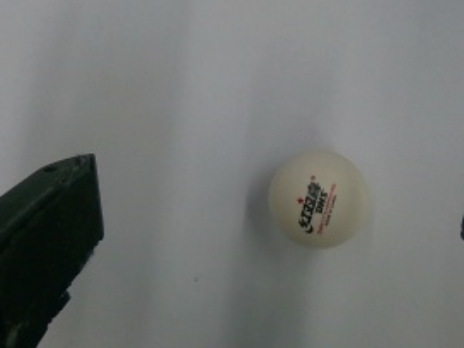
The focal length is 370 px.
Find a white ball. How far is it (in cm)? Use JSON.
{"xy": [318, 188], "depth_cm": 14.0}
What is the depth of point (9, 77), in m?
0.202
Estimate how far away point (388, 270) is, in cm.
17.4
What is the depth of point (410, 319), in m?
0.171
